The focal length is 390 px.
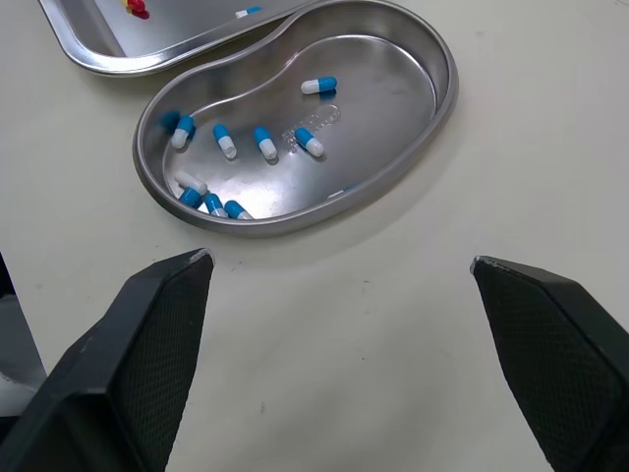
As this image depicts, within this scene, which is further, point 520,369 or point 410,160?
point 410,160

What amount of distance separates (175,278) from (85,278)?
13.8 cm

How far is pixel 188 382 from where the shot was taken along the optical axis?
8.2cm

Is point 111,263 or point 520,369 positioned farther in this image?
point 111,263

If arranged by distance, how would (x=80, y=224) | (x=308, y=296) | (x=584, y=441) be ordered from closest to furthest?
(x=584, y=441) → (x=308, y=296) → (x=80, y=224)

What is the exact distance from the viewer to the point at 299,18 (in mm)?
218

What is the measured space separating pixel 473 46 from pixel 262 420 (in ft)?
0.816

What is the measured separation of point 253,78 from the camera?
221 mm

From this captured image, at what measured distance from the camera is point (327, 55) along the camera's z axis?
0.236 metres

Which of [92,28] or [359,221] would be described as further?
[92,28]

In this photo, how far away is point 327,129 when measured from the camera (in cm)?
21.8

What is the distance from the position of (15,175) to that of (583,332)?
26.2cm

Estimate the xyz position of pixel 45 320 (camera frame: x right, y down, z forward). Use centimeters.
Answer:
(-12.4, 3.7, 17.7)

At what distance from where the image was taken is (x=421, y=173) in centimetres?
20.1

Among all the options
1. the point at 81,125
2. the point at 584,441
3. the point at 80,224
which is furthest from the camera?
the point at 81,125

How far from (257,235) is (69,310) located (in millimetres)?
96

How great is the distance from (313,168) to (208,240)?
0.067 m

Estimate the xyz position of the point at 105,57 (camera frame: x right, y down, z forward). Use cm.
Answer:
(-11.4, -10.2, 21.1)

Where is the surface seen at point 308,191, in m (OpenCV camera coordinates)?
(-0.001, -0.025, 0.197)

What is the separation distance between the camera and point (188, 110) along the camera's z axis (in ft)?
0.697

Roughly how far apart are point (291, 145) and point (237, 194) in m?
0.043

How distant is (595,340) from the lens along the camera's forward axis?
2.38 inches

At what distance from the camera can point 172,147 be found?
0.682 feet
